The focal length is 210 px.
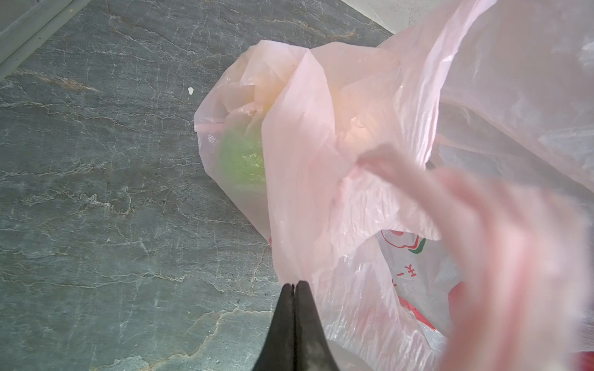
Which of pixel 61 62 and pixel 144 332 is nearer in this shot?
pixel 144 332

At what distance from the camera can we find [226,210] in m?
0.240

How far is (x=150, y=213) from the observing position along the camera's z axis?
0.215m

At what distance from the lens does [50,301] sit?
0.580 feet

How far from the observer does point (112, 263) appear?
19.6 cm

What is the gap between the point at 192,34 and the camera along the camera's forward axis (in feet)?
0.939

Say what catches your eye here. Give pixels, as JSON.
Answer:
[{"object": "green ball", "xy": [242, 160]}]

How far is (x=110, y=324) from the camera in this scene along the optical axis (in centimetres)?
18.5

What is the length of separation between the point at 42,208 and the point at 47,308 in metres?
0.079

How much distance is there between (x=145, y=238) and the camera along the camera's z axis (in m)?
0.208

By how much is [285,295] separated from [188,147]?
8.50 inches

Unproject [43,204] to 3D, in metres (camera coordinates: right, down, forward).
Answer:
(-0.227, 0.016, 0.190)

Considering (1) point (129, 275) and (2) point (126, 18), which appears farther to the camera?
(2) point (126, 18)

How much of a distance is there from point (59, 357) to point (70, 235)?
0.088 meters

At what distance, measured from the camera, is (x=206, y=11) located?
303 millimetres

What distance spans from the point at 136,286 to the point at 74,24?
288 mm

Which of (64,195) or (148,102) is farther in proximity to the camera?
(148,102)

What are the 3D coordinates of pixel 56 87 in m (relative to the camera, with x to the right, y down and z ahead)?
(-0.251, -0.095, 0.217)
